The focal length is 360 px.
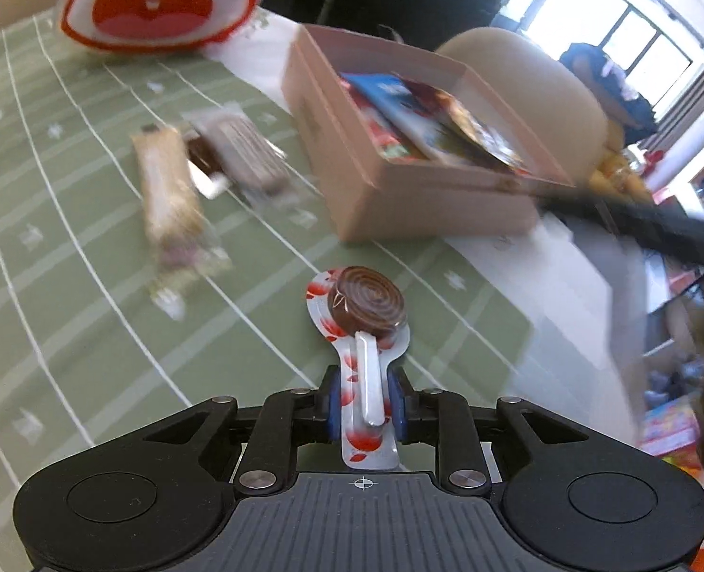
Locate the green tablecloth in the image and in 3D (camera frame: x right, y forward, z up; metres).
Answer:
(75, 271), at (-0.152, 0.152, 0.008)

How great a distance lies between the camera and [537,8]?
2.929m

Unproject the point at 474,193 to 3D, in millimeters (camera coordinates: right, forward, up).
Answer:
(82, 224, 63)

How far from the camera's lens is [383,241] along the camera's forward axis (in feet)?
0.775

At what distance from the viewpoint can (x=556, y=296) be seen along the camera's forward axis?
0.910 ft

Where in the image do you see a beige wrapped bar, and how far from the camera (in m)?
[168,199], 0.173 m

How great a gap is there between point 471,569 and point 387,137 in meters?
0.260

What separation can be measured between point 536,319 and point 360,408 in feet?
0.627

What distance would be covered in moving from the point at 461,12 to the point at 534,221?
1829 millimetres

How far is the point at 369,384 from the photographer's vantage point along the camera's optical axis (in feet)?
0.431

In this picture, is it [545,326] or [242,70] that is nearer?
[545,326]

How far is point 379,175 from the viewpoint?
0.599 ft

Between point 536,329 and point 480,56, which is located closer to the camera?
point 536,329

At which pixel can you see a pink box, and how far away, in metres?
(361, 165), 0.190 metres

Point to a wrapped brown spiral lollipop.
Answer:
[368,306]

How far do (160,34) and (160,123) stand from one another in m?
0.132

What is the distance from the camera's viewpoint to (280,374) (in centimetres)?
16.7

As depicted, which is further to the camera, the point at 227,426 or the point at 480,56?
the point at 480,56

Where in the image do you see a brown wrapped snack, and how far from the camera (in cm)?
(247,154), 21.4 cm

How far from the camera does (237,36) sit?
0.340 meters

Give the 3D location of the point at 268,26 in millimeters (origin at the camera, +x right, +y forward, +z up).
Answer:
(-114, 372, 344)

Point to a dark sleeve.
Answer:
(694,251)

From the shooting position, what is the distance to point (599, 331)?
28.0cm
